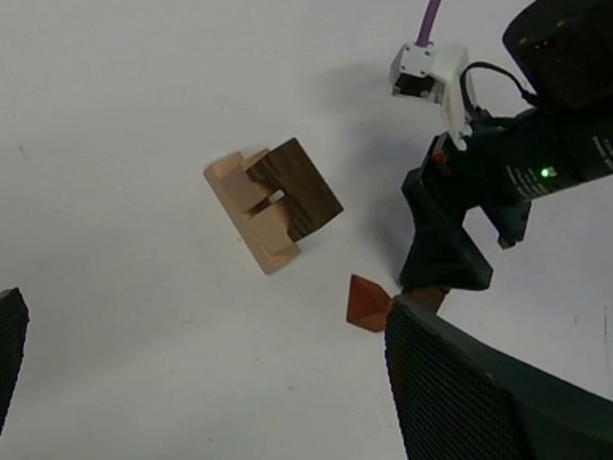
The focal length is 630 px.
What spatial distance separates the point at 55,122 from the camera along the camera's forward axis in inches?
16.01

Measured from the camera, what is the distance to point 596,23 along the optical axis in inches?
14.31

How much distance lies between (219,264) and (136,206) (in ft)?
0.24

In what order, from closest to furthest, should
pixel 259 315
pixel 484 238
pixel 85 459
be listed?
pixel 85 459 → pixel 259 315 → pixel 484 238

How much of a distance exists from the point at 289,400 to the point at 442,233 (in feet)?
0.52

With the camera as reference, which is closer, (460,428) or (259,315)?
(460,428)

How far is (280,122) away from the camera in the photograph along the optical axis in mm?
523

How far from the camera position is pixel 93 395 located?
0.36m

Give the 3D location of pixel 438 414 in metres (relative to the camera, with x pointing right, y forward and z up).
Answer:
(0.023, 0.114, -0.033)

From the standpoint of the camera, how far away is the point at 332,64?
583 mm

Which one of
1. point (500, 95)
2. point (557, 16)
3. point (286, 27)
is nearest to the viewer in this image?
point (557, 16)

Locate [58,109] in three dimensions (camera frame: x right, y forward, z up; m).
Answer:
(-0.170, 0.411, 0.083)

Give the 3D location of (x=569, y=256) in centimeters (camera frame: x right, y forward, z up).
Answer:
(27.1, 68.9, -2.8)

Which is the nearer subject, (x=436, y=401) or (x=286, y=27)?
(x=436, y=401)

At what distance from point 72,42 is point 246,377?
27.0 cm

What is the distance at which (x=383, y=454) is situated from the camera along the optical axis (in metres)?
0.47

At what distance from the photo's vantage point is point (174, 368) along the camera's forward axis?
0.40 metres

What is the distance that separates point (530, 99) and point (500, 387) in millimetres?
367

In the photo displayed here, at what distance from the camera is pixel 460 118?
451 millimetres

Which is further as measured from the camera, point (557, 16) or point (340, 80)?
point (340, 80)

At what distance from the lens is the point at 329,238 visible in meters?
0.51

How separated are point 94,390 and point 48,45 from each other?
9.52 inches

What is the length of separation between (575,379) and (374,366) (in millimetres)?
245
